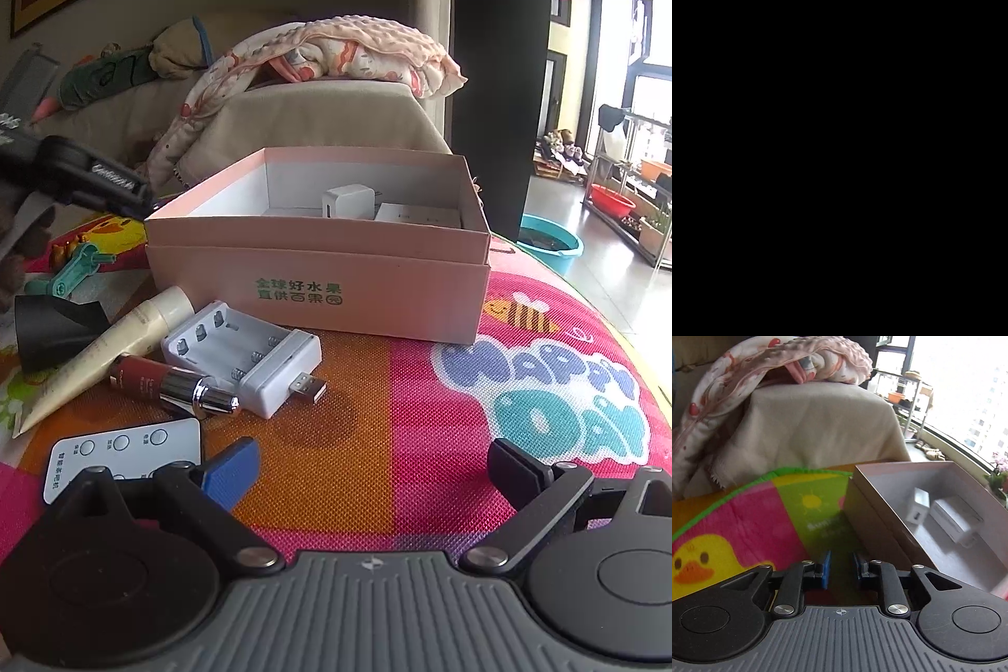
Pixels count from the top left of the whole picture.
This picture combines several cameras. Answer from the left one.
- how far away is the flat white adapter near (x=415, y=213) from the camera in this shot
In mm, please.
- ~310 millimeters
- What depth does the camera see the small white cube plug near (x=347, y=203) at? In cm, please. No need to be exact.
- ~33 centimeters
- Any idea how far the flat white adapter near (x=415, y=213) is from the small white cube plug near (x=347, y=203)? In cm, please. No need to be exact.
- ~6 centimeters
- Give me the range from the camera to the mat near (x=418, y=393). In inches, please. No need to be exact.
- ~7 inches
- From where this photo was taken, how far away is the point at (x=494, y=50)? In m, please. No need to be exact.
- ~0.72 meters
